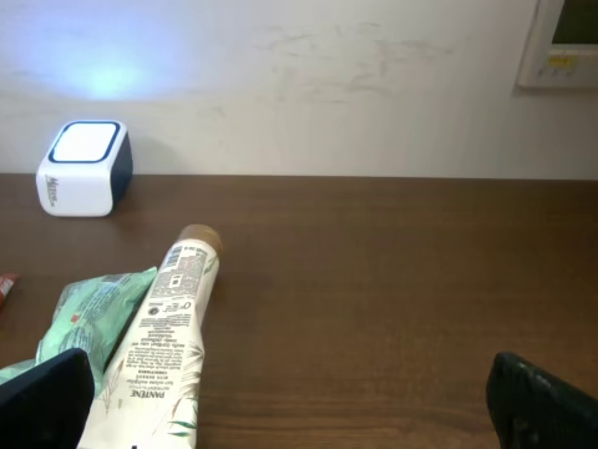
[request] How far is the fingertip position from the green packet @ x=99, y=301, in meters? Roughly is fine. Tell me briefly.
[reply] roughly 0.24m
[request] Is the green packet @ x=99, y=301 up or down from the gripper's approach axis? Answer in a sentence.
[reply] It's down in the gripper's frame.
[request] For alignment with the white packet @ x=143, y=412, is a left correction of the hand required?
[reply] Yes.
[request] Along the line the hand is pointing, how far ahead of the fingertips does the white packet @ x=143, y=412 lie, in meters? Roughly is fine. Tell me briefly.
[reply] Approx. 0.10m.
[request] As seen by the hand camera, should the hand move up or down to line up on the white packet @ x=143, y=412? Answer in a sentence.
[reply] It's down.
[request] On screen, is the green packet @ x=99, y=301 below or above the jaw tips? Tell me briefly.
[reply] The green packet @ x=99, y=301 appears above the jaw tips in the picture.
